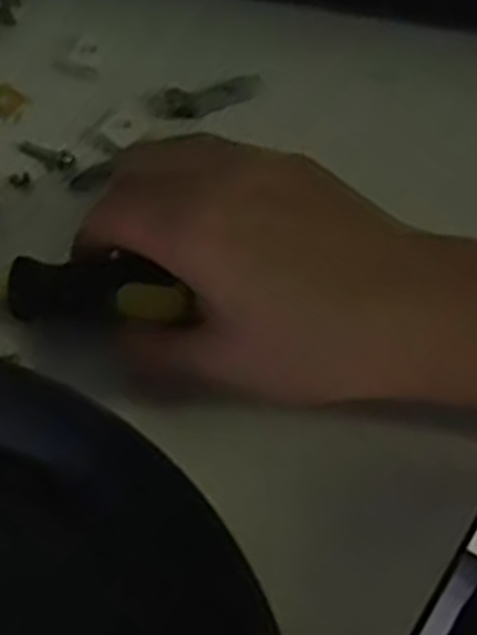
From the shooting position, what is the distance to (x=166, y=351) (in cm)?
32.2

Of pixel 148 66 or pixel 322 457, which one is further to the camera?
pixel 148 66

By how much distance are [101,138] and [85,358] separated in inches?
3.87

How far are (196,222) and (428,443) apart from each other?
12.3cm

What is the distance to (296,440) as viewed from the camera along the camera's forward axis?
36.3 cm

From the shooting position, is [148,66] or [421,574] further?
[148,66]

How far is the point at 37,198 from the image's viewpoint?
0.386 meters

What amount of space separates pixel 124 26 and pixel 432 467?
21.5cm

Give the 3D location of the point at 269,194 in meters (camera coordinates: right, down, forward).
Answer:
(0.009, -0.036, 0.300)

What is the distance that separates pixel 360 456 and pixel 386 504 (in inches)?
0.79

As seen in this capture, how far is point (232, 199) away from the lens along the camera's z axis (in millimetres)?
302

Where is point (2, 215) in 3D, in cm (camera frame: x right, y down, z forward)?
(-9.1, -3.9, 38.2)

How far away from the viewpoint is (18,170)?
390 mm

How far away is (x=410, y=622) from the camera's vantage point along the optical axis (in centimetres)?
36.7

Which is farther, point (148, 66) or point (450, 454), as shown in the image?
point (148, 66)

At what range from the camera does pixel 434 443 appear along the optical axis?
1.184 feet

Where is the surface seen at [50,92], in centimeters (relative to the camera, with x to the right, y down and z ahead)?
(-7.7, -9.2, 40.7)

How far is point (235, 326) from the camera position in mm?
301

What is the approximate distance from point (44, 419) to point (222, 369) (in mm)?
59

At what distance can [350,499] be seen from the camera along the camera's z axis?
0.367 m

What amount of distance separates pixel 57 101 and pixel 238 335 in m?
0.158
